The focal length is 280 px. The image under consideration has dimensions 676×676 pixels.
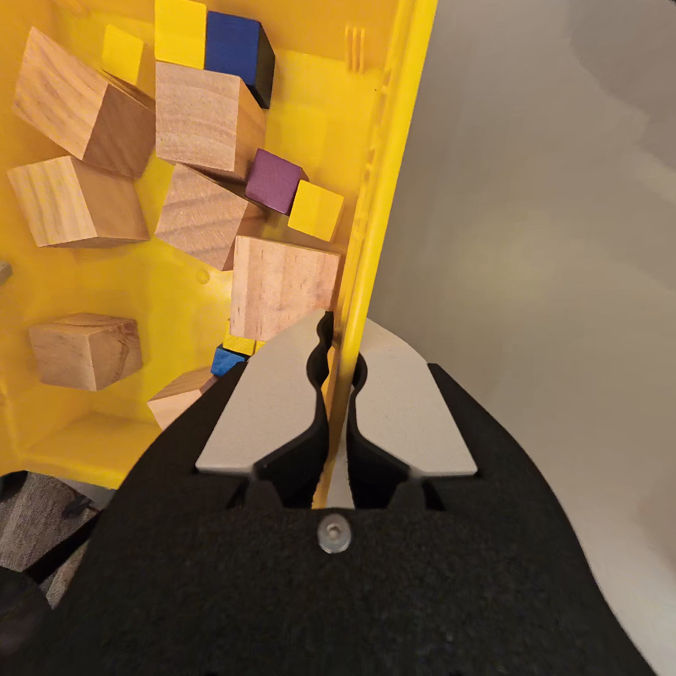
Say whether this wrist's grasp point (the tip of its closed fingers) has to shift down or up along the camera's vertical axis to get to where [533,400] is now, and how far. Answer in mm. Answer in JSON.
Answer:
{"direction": "down", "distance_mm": 60}

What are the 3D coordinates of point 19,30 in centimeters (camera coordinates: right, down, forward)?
(-16.2, -15.6, 14.4)

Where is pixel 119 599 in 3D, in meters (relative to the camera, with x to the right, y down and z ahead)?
(-0.032, 0.039, 0.042)

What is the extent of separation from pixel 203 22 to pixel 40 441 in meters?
0.270

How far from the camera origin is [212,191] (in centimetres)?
14.0

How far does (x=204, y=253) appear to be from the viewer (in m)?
0.148

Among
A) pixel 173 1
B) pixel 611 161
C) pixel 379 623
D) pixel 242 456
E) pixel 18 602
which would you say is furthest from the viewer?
pixel 18 602

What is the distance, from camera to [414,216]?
0.726ft

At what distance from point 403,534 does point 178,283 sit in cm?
20.2

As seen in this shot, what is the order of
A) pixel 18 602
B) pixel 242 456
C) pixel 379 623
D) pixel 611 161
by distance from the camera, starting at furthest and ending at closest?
pixel 18 602, pixel 611 161, pixel 242 456, pixel 379 623

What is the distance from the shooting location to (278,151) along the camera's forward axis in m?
0.163

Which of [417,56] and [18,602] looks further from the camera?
[18,602]

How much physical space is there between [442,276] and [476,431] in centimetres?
17.5

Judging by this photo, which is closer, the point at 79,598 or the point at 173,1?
the point at 79,598

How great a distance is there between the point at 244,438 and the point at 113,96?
180 millimetres

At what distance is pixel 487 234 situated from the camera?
0.217 meters

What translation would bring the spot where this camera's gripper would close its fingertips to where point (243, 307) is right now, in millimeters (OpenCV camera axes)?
(-47, -6, 1)

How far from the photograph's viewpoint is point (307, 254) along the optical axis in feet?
0.444

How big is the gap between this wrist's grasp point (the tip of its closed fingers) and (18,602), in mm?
405

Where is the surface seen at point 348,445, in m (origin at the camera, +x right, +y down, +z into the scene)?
(0.003, 0.029, 0.077)

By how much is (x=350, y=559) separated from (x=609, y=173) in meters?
0.291

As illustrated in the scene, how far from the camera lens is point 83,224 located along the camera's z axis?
0.497 ft

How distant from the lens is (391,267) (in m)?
0.228

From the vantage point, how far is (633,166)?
7.89 inches

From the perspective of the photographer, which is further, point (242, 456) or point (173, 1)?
point (173, 1)

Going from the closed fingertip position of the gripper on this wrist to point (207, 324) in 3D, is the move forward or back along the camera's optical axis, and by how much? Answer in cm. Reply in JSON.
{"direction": "forward", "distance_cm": 5.8}

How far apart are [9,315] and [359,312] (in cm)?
21.5
